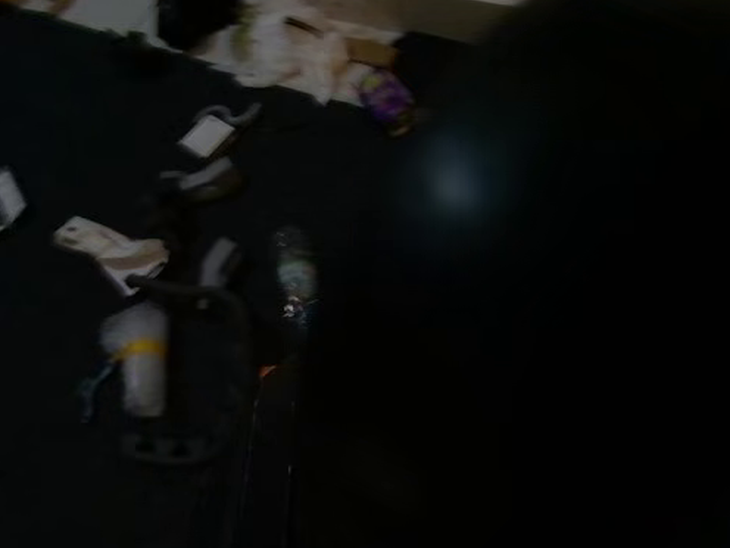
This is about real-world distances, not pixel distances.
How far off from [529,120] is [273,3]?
106.9 cm

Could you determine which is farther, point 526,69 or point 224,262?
point 224,262

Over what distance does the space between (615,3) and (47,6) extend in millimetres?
1533

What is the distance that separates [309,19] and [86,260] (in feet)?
1.753

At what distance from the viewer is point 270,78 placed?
1.013 meters

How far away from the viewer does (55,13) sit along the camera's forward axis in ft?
4.162

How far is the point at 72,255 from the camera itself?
3.045 feet

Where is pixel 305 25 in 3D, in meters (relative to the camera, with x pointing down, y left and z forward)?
(-0.407, 0.100, 0.996)

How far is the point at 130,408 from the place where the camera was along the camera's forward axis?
752 millimetres

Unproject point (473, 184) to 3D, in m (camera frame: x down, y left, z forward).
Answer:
(-0.008, -0.009, 0.054)

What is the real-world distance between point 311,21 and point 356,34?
80mm

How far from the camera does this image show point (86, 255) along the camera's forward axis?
0.921 m

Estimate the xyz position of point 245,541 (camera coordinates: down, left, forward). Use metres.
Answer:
(0.028, 0.012, 0.060)

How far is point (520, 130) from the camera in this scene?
54mm

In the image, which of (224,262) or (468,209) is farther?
(224,262)

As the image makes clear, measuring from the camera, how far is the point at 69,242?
35.00 inches

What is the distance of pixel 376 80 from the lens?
89.6cm

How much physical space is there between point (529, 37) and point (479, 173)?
1.3 cm

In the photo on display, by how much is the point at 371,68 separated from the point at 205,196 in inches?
13.30

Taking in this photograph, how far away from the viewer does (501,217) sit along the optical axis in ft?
0.177
